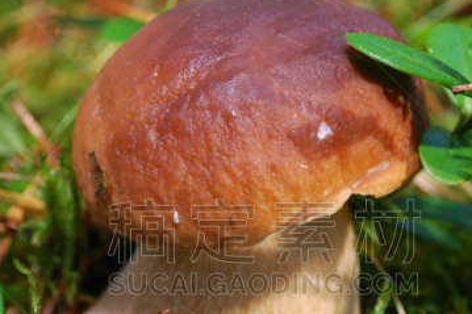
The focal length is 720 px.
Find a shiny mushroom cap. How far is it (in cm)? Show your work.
Location: (245, 118)
Edges: (74, 153), (418, 84)
Apparent span = sqrt((418 - 74)**2 + (153 - 84)**2) = 351 px
True span ~ 5.6 cm
Distance = focal length * true span / apparent span = 720 * 5.6 / 351 = 11.5 cm
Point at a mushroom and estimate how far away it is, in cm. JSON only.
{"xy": [233, 202], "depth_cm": 11.1}
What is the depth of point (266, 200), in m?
0.110
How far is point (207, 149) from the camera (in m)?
0.110
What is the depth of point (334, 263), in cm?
14.0
